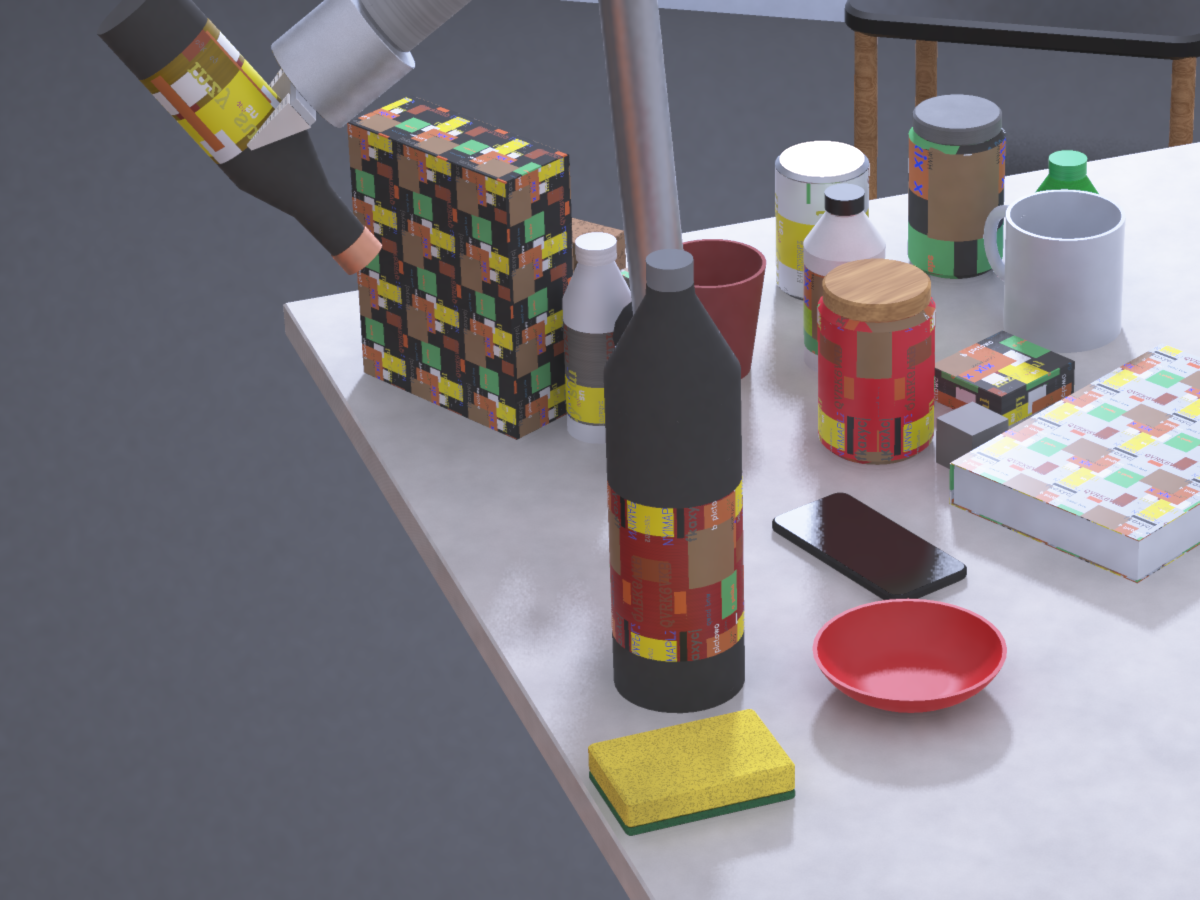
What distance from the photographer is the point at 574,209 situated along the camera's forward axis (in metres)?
5.271

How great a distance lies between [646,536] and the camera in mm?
2520

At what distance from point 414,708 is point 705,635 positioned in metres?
1.660

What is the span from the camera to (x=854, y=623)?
263.1 centimetres

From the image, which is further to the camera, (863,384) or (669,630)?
(863,384)

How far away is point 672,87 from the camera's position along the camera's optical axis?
562.1 cm

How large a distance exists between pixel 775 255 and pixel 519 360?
365mm

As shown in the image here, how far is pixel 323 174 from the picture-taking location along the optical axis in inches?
101.45

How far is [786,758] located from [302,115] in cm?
51.4

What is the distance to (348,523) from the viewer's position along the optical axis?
4.540m

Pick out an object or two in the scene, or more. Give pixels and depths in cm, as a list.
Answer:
- sponge [691,772]: 247.0 cm
- phone [869,548]: 274.4 cm

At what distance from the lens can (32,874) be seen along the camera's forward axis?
393.4cm

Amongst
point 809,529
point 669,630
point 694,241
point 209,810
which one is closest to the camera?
point 669,630

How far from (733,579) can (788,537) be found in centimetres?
22.3

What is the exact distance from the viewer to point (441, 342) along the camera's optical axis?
2936mm

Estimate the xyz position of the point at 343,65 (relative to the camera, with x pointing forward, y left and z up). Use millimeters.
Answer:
(2519, 165, 247)

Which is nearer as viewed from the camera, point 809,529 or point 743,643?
point 743,643

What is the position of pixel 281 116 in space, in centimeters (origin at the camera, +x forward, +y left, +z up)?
(251.6, 20.5, 21.4)
